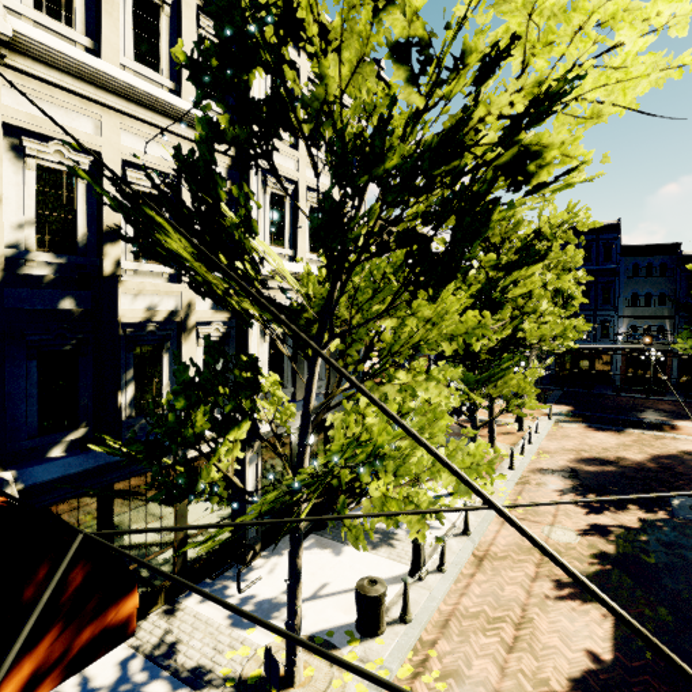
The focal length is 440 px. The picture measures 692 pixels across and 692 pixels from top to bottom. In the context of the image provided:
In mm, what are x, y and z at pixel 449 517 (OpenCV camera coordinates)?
(3192, 5192, 13358)

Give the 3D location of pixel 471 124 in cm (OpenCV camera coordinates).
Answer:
(163, -288, 543)

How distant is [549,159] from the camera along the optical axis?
229 inches

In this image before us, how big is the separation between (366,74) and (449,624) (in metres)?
10.0

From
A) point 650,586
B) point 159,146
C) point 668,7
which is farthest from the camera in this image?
point 650,586

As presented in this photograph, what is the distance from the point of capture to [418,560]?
10.4 metres

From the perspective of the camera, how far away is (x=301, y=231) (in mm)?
11903

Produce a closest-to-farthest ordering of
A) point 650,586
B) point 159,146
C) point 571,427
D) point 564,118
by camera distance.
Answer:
point 564,118 → point 159,146 → point 650,586 → point 571,427

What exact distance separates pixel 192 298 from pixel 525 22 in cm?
770

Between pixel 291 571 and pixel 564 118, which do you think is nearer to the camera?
pixel 564 118

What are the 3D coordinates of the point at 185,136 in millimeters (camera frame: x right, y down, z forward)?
(-3301, -4363, 9043)

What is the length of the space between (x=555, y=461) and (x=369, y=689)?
14.1 meters

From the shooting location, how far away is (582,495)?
596 inches

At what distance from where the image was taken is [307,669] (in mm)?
7849

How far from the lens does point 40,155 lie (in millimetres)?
7112

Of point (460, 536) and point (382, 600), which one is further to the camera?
point (460, 536)

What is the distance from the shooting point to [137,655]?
8.32 metres

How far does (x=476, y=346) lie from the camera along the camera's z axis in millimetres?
7011

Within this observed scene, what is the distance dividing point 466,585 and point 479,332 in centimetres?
670

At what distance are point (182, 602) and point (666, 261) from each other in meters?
40.9

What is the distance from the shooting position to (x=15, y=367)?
7.16 meters

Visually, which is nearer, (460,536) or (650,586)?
(650,586)

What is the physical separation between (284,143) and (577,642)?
42.9 feet
